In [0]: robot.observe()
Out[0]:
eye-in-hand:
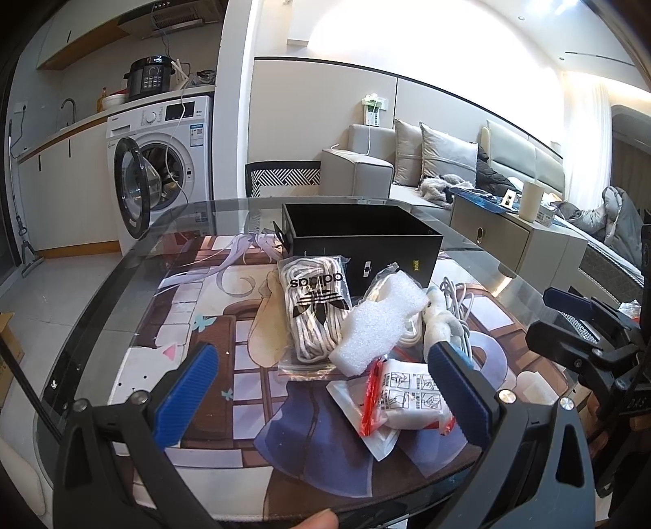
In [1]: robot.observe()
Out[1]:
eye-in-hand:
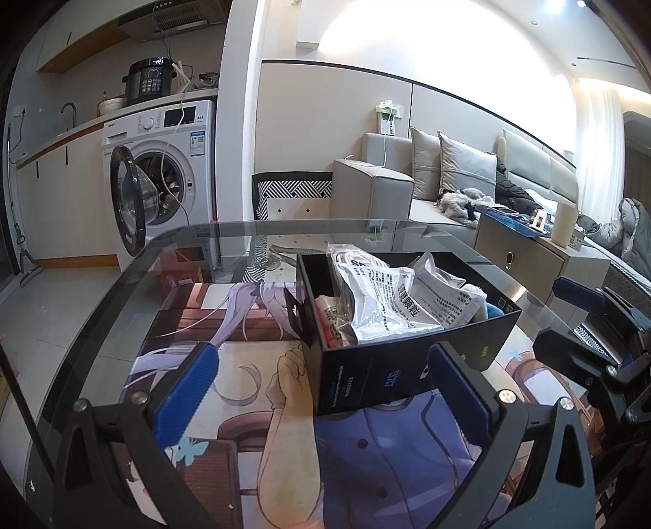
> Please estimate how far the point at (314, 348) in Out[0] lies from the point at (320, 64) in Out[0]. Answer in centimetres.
186
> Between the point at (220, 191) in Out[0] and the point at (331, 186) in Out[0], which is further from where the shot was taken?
point at (331, 186) in Out[0]
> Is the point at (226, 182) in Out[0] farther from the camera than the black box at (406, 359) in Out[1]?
yes
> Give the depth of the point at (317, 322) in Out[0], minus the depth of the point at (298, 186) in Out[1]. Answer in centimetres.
-139
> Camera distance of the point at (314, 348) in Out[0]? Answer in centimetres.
19
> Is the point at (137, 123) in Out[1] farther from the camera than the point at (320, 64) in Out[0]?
no
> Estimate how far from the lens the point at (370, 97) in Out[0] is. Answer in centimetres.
142
